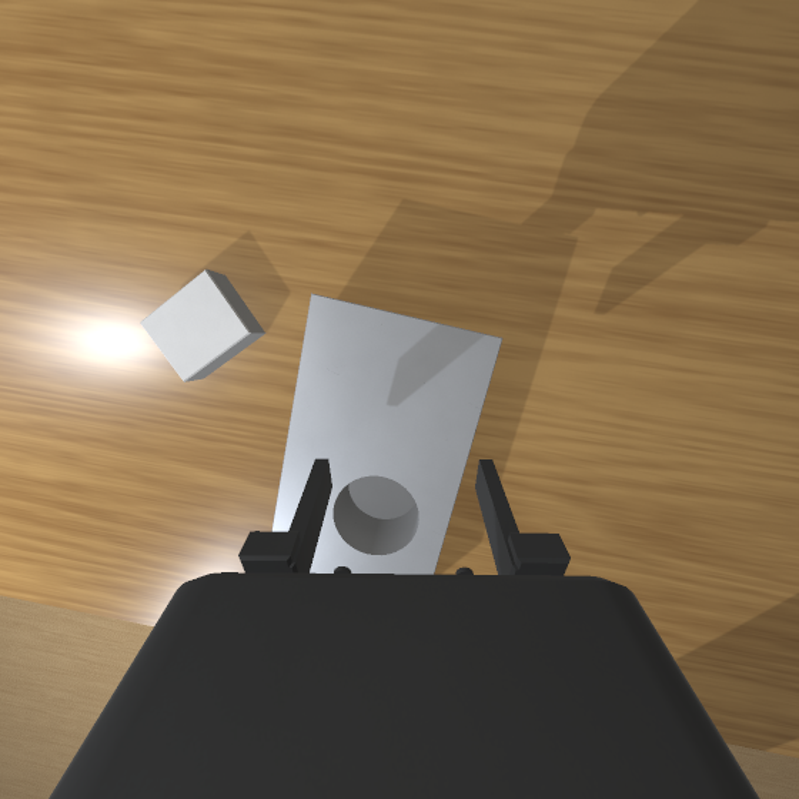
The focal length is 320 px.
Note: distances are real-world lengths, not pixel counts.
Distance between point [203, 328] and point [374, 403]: 113 millimeters
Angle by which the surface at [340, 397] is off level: 0°
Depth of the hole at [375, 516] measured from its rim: 37 millimeters
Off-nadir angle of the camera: 12°
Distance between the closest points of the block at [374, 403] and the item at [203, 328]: 40 millimeters
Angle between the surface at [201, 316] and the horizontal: 0°
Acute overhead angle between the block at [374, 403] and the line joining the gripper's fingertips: 77°
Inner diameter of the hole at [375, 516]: 48 millimeters
